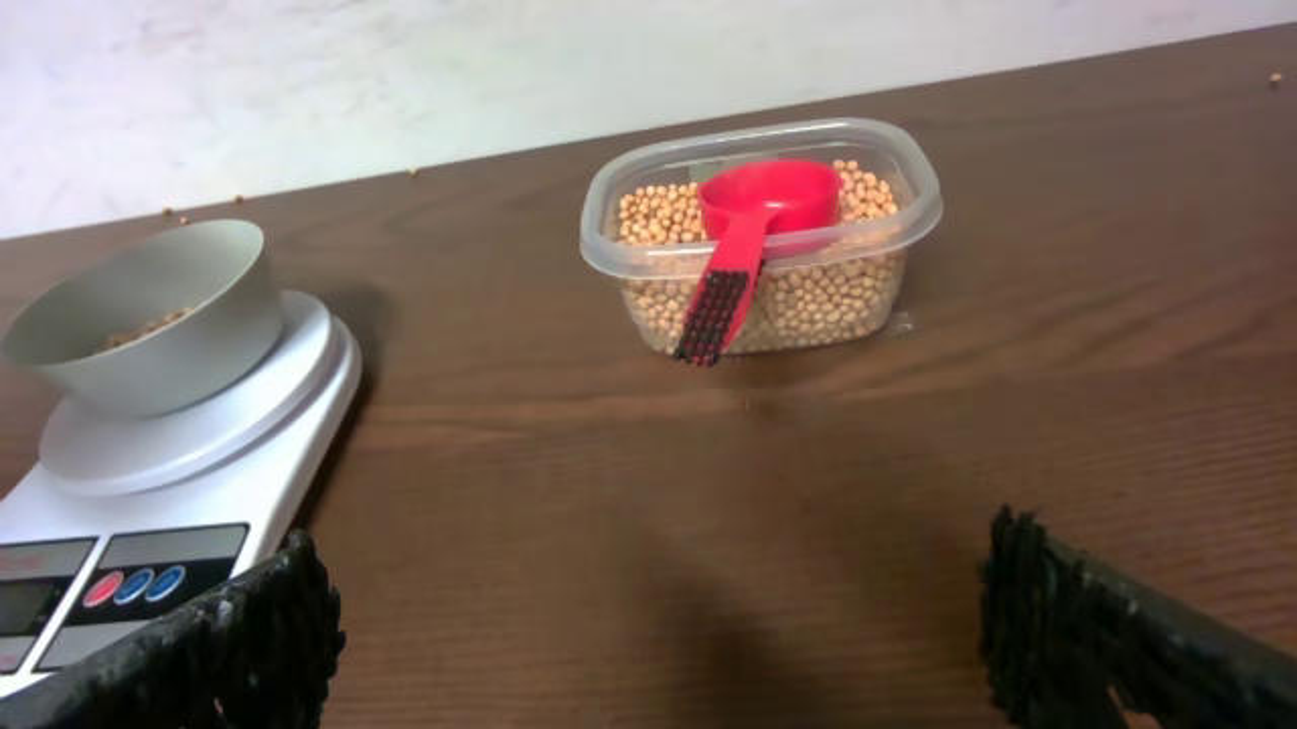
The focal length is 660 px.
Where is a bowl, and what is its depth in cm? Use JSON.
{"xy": [195, 266], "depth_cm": 36.2}
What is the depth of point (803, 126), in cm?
34.4
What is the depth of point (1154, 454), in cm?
24.4
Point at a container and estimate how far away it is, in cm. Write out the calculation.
Position in the image: (835, 266)
Edge pixels: (588, 261), (938, 217)
Size in the image = √((938 − 588)² + (261 − 217)²) = 353 px
Physical size ≈ 14.8 cm
Depth = focal length × physical size ÷ size in the image = 660 × 14.8 ÷ 353 = 27.7 cm
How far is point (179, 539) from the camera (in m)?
0.272
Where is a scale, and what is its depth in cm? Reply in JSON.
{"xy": [150, 507], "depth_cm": 28.7}
